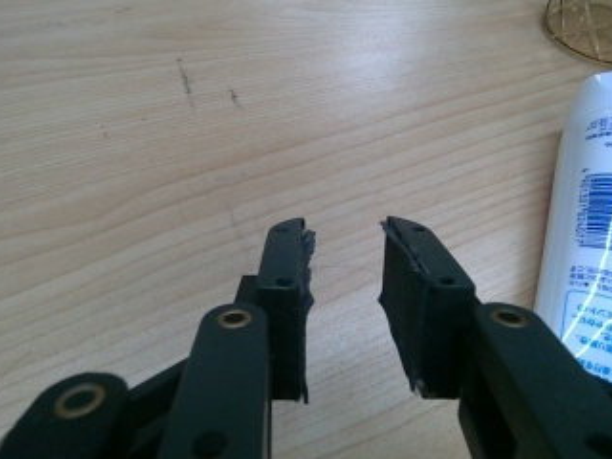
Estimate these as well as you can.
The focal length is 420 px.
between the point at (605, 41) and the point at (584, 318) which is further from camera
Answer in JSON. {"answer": "point at (605, 41)"}
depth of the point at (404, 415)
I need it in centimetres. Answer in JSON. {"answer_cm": 13.5}
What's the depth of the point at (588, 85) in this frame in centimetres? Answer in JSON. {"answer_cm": 18.3}
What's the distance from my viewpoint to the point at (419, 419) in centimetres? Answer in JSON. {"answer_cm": 13.4}
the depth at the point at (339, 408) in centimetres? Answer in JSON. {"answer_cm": 13.5}
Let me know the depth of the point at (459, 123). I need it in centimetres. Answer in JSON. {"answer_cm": 20.9}
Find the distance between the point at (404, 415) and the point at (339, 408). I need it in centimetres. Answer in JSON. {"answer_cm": 2.1}
